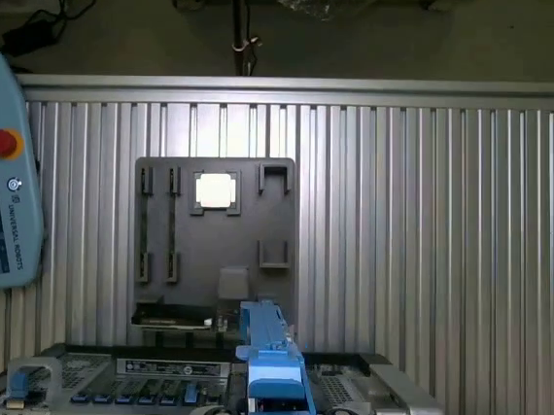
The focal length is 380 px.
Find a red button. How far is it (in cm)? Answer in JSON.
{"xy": [2, 143], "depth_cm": 44.7}
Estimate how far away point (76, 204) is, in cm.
49.9
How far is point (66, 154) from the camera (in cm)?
50.2
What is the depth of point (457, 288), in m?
0.498
